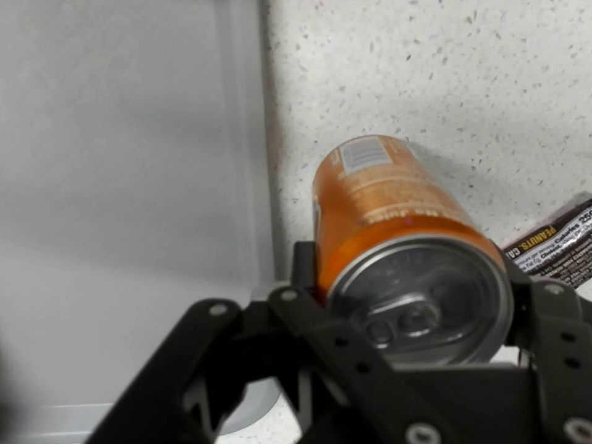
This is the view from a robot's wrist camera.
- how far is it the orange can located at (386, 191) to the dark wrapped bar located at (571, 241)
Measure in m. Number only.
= 0.14
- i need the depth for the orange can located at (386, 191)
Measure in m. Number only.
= 0.15
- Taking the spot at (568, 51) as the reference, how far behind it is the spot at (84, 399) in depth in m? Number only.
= 0.10
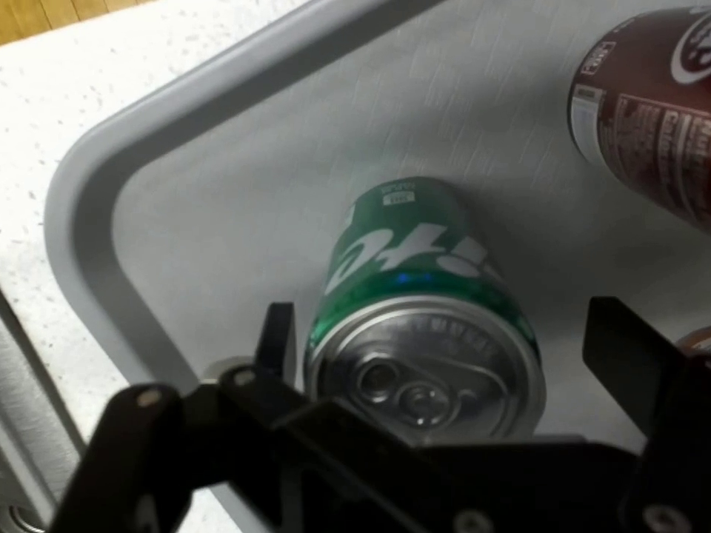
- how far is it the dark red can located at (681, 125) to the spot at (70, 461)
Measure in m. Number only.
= 0.29
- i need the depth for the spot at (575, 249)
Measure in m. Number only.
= 0.22
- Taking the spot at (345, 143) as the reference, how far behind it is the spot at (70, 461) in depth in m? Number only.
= 0.06
